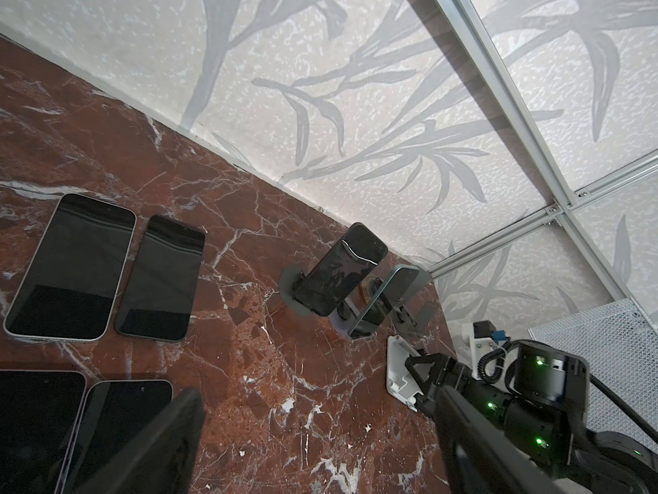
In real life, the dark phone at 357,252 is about 14 centimeters long.
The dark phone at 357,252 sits 40 centimeters from the camera.
